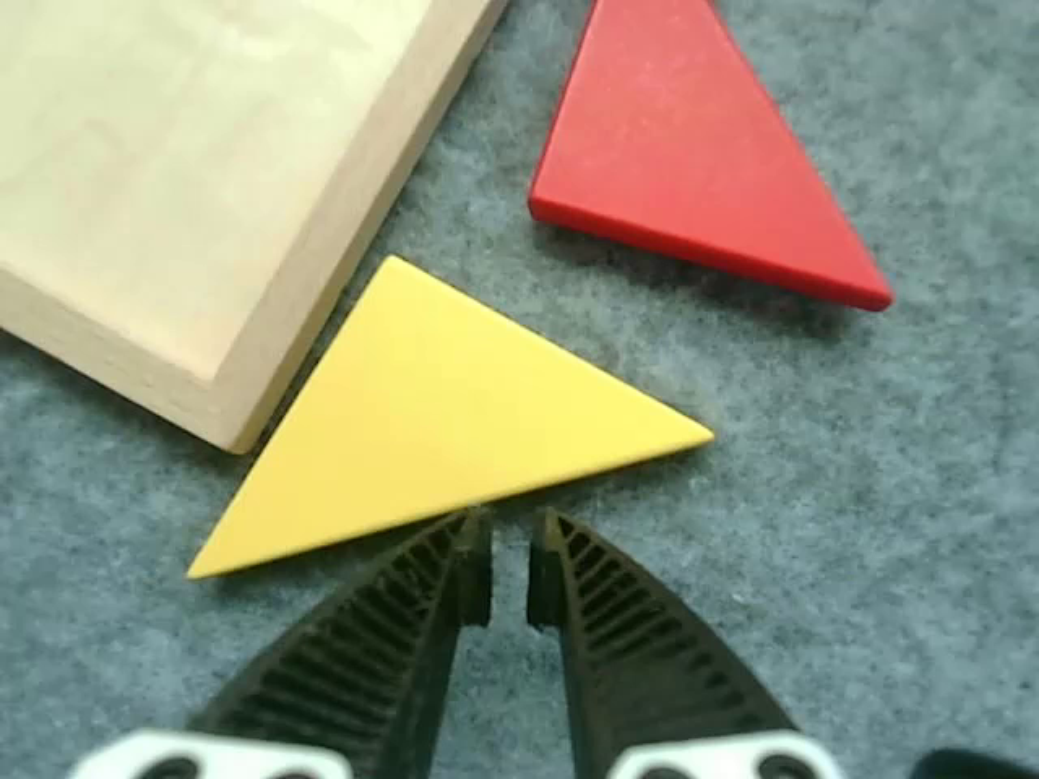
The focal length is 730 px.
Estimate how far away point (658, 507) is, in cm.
13.4
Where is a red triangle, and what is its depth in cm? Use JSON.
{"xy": [690, 146], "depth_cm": 13.3}
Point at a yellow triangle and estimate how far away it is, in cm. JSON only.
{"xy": [447, 422], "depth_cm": 12.9}
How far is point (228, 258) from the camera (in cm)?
14.2
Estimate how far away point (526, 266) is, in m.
0.14
